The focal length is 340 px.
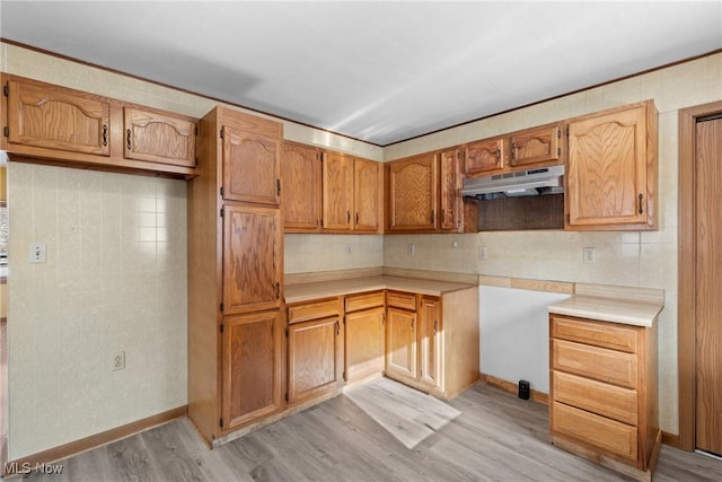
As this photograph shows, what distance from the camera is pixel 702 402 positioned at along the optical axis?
217 cm

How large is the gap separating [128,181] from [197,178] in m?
0.45

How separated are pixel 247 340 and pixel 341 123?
2.17 metres

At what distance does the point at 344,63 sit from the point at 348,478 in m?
2.53

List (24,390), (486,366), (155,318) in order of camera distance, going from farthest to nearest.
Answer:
(486,366) > (155,318) > (24,390)

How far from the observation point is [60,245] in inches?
83.3

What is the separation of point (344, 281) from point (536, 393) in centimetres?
198

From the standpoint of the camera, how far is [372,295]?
3.21m

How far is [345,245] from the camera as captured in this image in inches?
150

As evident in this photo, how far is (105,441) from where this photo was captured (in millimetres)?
2268

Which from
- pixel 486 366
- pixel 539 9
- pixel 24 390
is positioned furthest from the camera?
pixel 486 366

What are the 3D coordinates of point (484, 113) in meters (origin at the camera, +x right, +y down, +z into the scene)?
(1.12, -1.15, 3.08)

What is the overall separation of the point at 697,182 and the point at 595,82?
945 millimetres

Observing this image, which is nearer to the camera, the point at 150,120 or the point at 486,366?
the point at 150,120

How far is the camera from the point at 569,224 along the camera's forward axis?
7.80 feet

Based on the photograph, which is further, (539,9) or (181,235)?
(181,235)

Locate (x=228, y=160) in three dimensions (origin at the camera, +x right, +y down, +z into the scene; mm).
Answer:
(-880, -532, 2264)

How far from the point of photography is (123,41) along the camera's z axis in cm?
194

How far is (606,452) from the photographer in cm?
201

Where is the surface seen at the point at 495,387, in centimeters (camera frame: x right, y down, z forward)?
(123, 134, 311)

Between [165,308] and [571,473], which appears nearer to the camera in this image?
[571,473]

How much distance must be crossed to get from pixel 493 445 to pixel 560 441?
0.42 m

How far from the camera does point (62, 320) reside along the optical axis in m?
2.13
